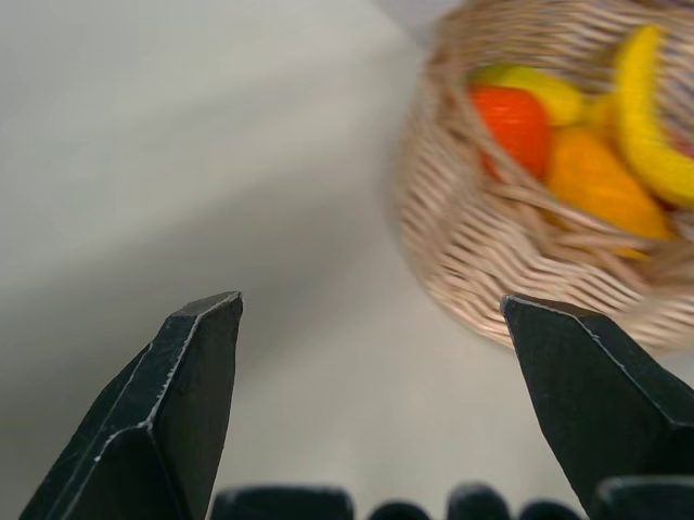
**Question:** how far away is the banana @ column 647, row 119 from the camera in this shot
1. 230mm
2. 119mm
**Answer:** 1

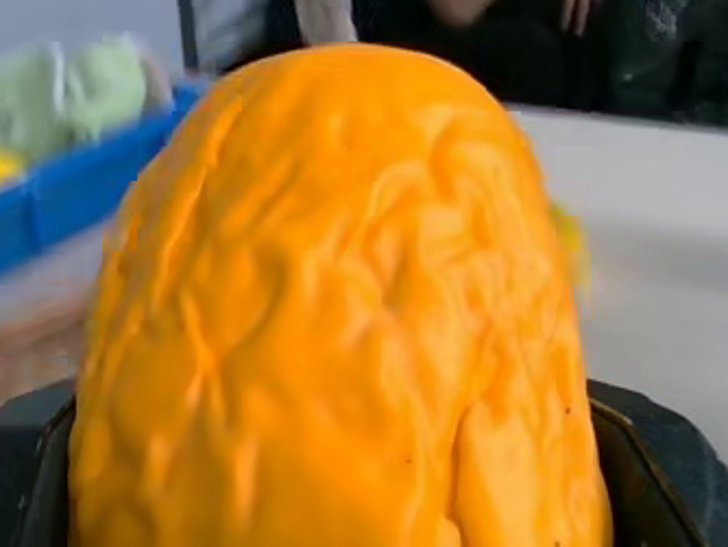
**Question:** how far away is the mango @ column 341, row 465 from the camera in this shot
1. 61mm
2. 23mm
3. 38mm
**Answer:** 1

